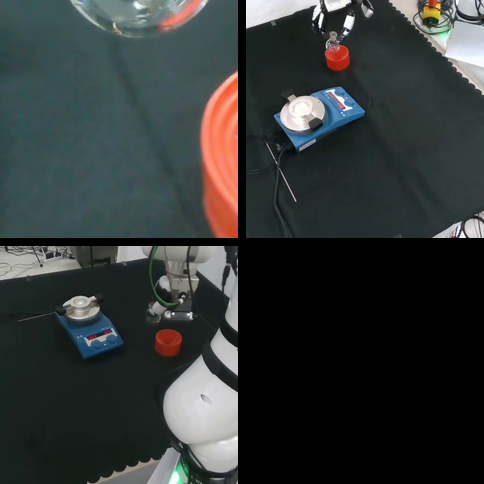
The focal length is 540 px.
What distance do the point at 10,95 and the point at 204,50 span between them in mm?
125

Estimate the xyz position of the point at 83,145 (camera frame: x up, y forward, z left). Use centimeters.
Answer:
(-1.5, 32.0, 2.1)

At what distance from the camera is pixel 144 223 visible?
29.8cm

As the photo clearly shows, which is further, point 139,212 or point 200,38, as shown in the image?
point 200,38

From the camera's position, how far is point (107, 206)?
30.4 centimetres

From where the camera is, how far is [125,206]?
30.3 cm

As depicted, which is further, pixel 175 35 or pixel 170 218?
pixel 175 35

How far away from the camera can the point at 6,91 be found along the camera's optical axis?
1.116 feet

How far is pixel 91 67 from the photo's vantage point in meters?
0.342

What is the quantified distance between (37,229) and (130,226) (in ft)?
0.166

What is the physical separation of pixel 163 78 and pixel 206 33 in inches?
1.68

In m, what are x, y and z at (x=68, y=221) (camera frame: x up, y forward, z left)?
(-0.056, 0.302, 0.027)

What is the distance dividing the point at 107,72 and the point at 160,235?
10.7 cm

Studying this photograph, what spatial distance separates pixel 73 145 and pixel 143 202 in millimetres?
54

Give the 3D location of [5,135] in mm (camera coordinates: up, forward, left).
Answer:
(-10, 327, 68)

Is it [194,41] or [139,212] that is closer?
[139,212]

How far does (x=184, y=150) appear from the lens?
1.029 feet

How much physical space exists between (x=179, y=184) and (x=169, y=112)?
1.77 inches

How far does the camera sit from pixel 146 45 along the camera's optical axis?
13.61 inches

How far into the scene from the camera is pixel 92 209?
304mm

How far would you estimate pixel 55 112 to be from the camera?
33.1cm
